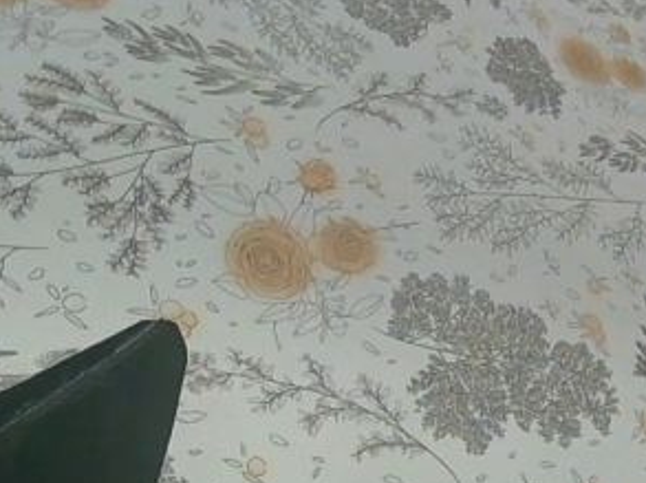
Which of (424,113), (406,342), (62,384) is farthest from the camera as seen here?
(424,113)

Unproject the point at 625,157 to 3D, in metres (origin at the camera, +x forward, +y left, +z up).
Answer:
(0.527, -0.191, 0.053)

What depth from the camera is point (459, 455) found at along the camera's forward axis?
37.7cm

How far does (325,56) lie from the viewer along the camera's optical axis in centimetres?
46.6

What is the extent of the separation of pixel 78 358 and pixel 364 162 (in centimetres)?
32.1

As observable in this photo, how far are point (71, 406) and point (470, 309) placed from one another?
32.5 centimetres

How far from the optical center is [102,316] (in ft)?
1.143

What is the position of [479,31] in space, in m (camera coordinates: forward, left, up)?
(0.529, -0.098, 0.130)

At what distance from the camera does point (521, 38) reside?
54.4 cm

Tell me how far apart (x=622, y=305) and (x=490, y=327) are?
0.095 m

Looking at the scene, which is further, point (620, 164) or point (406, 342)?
point (620, 164)

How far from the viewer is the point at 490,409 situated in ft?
1.298

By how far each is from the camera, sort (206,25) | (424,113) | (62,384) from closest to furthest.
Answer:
(62,384) < (206,25) < (424,113)

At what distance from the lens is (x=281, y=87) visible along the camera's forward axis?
442mm

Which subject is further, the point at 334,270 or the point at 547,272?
the point at 547,272

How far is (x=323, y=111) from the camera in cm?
44.6

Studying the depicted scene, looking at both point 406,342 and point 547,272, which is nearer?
point 406,342

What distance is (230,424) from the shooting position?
34.6 cm

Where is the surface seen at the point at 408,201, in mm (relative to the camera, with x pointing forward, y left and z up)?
(438, -45, 20)

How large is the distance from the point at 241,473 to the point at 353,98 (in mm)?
209

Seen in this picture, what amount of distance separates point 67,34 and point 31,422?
33.6cm

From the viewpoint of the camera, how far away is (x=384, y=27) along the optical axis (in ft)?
1.628

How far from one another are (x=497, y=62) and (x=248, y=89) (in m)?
0.171
